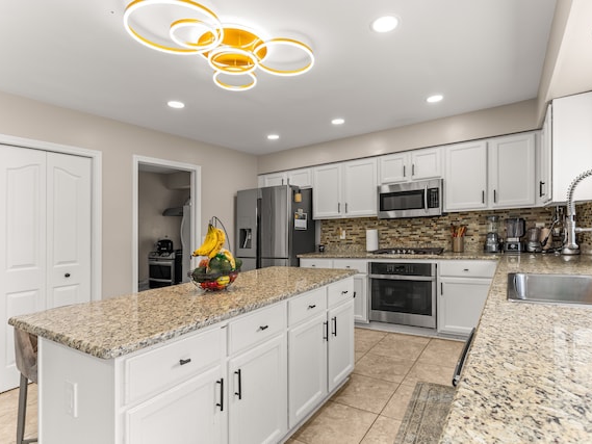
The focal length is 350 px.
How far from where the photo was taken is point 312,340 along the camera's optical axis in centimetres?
215

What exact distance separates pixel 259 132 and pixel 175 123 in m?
0.98

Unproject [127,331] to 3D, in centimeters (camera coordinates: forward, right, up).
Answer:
(122, -59, -38)

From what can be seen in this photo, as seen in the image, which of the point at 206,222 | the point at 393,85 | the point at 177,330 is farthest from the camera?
the point at 206,222

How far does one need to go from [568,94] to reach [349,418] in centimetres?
279

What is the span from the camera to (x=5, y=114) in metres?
2.96

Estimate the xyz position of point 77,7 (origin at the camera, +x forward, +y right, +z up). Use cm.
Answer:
(191, -119, 116)

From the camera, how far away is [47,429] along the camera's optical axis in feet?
4.43

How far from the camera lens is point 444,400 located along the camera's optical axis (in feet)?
5.39

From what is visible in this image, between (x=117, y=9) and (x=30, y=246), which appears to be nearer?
(x=117, y=9)

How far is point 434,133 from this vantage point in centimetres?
390

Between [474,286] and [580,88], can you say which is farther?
[474,286]

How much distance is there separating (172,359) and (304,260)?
340 cm

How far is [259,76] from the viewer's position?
276cm

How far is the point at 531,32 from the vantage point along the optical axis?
2.14 m

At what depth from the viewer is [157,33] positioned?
7.05ft

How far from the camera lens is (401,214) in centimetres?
410

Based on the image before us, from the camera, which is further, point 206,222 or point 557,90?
point 206,222

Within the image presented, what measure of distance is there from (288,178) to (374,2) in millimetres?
3366

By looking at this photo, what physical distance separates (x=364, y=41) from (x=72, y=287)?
3.33 m

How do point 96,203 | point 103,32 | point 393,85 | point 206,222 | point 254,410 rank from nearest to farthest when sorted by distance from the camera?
point 254,410, point 103,32, point 393,85, point 96,203, point 206,222

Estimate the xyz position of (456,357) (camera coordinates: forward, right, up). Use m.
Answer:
(3.12, 1.46, -1.23)

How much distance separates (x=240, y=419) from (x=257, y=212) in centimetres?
345
